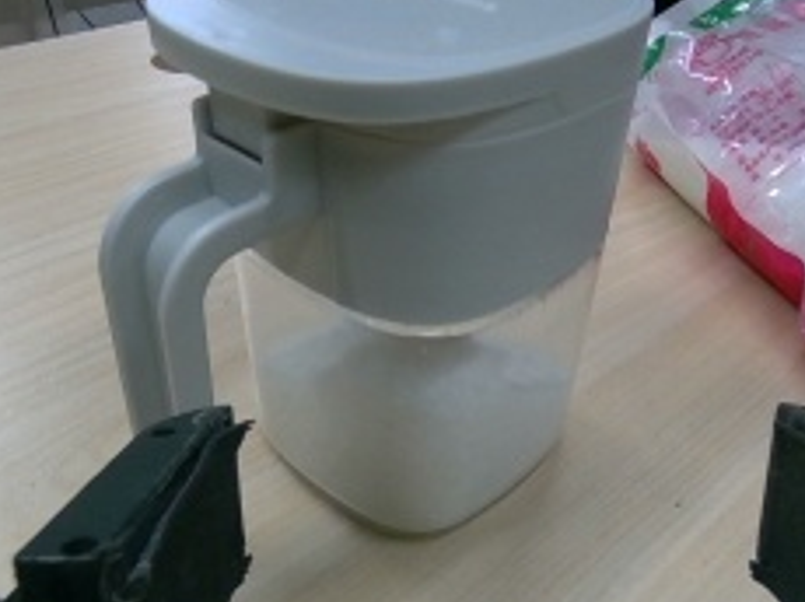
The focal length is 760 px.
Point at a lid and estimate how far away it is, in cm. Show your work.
Location: (365, 50)
Opposite edges: (155, 49), (638, 49)
Size in the image = 638 - 155 = 483 px
Physical size ≈ 8.1 cm
Depth = focal length × physical size / size in the image = 760 × 8.1 / 483 = 12.7 cm
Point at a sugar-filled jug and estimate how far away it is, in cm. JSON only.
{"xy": [411, 110], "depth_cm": 11.0}
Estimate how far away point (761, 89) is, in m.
0.28
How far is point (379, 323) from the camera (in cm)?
14.2
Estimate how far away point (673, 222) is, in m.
0.31
